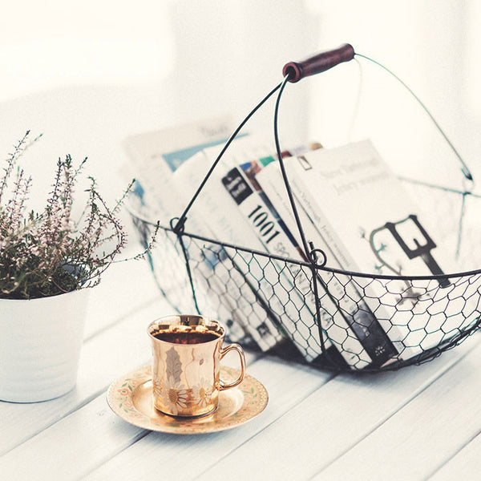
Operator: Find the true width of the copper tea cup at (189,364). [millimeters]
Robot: 67 millimeters.
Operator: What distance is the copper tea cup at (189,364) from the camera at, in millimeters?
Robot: 768 millimeters.
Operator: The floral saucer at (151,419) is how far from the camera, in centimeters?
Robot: 77.8 centimeters.
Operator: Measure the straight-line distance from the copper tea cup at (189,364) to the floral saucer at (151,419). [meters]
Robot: 0.051 meters.
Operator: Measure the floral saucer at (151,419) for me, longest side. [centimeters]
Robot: 11.8 centimeters.
